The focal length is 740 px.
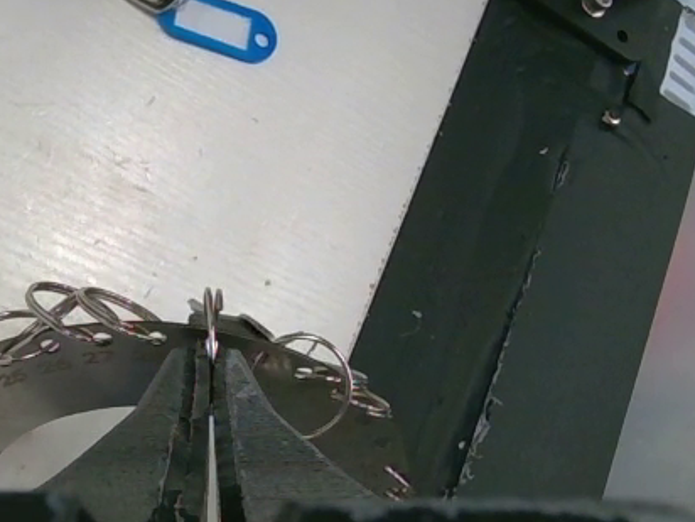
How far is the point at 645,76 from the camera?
14.68 inches

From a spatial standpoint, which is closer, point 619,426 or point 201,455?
point 201,455

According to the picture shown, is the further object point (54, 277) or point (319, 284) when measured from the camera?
point (319, 284)

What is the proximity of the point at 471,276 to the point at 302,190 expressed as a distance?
0.262ft

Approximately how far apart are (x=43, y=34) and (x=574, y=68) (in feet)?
0.774

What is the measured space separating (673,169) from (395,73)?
0.485 ft

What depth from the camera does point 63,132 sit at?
24.9 cm

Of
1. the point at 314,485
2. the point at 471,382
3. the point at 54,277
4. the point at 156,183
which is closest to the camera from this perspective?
the point at 314,485

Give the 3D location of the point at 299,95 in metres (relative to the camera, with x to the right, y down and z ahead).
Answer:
(-0.020, -0.065, 0.293)

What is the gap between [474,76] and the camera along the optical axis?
0.332 metres

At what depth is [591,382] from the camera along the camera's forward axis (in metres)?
0.329

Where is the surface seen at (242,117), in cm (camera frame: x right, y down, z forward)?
(-4.1, -5.5, 28.0)

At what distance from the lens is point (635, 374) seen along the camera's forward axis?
34.1 cm

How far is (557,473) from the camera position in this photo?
314 mm

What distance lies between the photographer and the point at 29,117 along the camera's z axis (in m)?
0.245

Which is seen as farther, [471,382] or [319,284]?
[471,382]

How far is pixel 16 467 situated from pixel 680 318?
0.957 feet

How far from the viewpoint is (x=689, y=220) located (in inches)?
14.62

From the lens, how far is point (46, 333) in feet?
0.481

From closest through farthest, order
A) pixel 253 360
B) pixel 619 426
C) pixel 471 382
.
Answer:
pixel 253 360 < pixel 471 382 < pixel 619 426

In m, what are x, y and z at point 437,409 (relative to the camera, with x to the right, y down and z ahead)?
(0.034, 0.058, 0.295)

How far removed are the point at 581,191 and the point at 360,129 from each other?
0.355 feet
